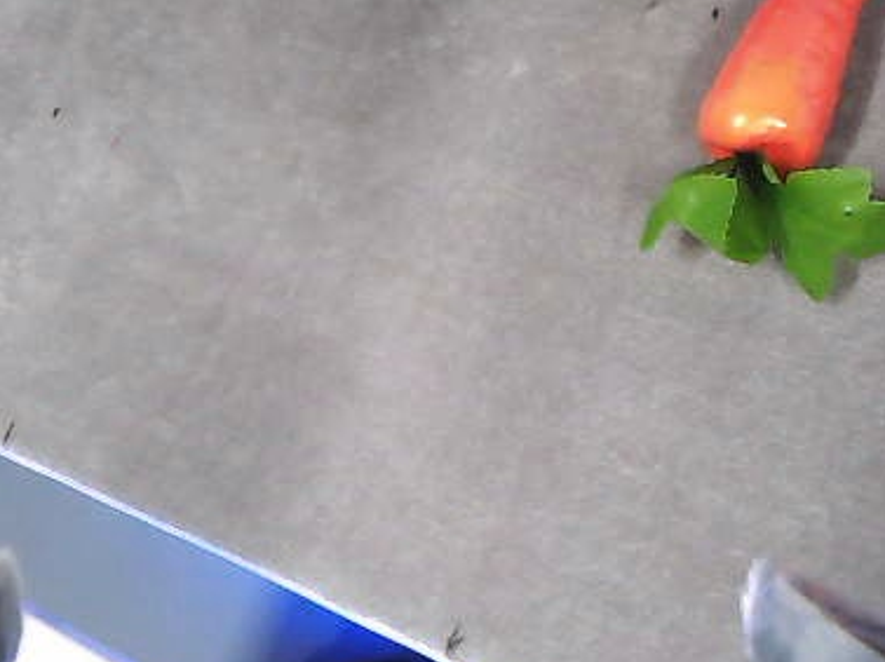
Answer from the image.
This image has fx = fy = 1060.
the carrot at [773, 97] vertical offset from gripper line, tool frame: up 1.4 in
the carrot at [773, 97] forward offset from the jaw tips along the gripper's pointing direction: 9.2 in
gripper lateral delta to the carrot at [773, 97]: right 4.8 in
